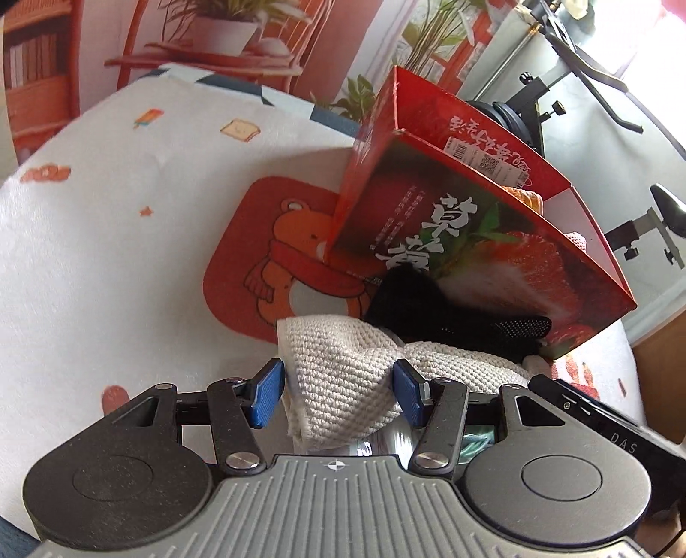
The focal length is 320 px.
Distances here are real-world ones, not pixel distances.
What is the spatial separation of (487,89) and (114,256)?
1581 mm

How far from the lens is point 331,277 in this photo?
26.1cm

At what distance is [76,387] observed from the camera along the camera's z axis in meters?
0.139

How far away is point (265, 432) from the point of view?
6.87 inches

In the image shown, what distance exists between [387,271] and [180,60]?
0.667m

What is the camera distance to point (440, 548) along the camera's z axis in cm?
3.7

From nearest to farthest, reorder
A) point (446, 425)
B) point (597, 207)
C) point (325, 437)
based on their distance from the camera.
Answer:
point (446, 425) < point (325, 437) < point (597, 207)

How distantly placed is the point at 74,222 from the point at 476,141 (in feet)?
1.472

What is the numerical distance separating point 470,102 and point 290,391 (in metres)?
1.323

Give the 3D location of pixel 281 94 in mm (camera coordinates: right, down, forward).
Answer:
(-91, -317, 447)

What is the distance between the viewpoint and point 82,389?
0.459 ft

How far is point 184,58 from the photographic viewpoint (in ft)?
1.650

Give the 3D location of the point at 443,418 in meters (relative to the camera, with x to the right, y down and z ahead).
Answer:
(0.028, 0.034, 0.078)

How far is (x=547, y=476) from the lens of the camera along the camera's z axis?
47 mm

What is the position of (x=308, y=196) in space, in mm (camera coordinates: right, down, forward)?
(-29, -93, 309)

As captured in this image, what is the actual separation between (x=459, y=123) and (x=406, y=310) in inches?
10.76

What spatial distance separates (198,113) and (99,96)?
1.441ft

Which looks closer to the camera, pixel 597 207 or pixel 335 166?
pixel 335 166

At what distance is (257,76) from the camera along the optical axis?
620mm

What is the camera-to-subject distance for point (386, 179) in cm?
19.1

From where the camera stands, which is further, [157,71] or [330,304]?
[157,71]

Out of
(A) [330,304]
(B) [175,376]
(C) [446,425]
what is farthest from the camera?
(A) [330,304]
